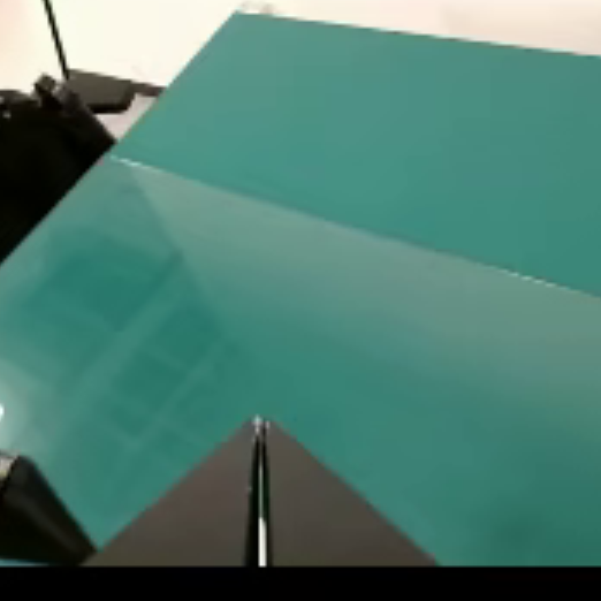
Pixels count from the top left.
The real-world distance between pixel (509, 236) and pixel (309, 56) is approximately 44.1 cm.
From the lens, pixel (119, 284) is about 92.0 cm away.
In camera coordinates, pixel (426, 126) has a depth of 94.5 cm.
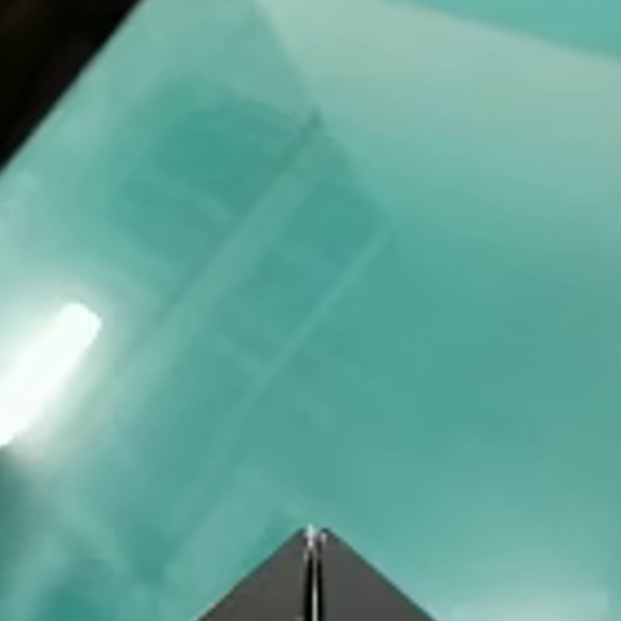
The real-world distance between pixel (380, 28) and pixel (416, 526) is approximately 41.5 cm.
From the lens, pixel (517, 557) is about 55.5 cm away.
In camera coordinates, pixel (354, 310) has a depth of 68.7 cm.
